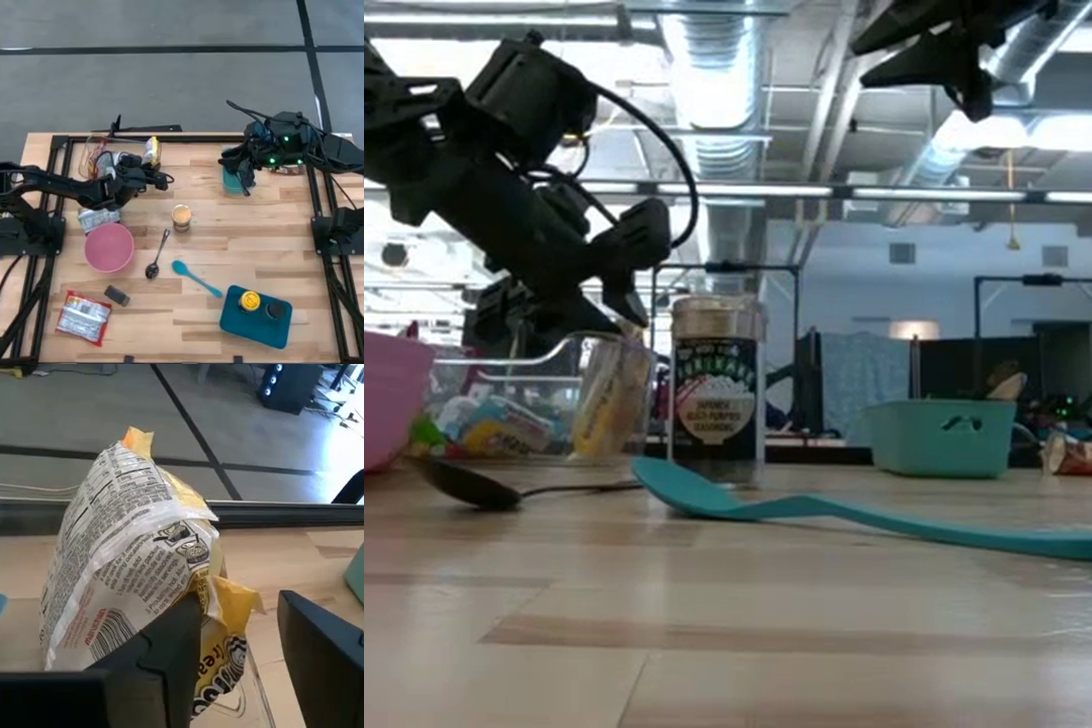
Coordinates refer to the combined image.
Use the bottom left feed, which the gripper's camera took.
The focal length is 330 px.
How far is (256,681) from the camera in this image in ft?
0.727

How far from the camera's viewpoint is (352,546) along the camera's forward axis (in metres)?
0.377

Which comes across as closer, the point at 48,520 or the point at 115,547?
the point at 115,547

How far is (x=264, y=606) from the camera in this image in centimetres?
27.2

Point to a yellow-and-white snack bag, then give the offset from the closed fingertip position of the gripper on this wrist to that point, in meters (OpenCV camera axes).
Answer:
(137, 556), offset (-0.034, -0.017, -0.008)

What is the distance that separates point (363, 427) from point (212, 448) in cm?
244.4

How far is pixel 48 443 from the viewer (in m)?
1.828

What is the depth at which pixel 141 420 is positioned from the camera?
7.643 feet

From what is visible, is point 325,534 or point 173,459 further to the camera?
point 173,459

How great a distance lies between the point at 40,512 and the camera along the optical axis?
25.7 centimetres

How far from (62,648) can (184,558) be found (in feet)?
0.199

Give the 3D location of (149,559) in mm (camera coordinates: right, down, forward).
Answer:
(-10, 4, 99)

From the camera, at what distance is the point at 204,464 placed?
213.5cm

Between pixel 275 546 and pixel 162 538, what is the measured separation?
0.256m

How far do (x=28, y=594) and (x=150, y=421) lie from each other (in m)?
2.330

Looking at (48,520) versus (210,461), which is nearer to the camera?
(48,520)

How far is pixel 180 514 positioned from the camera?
10.3 cm

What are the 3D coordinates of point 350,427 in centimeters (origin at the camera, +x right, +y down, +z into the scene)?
(200.5, -141.9, 371.6)
